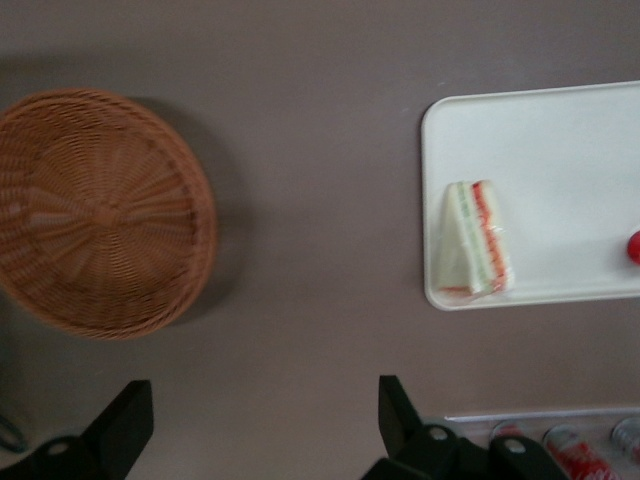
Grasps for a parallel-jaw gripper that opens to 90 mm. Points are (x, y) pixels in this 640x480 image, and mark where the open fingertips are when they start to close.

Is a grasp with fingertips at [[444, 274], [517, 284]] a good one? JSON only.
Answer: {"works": true}

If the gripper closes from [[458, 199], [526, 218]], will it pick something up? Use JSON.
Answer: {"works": false, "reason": "slips"}

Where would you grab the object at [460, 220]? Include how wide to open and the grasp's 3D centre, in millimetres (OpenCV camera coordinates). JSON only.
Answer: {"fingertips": [[449, 251], [518, 247]], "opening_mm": 79, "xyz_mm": [188, 5, 451]}

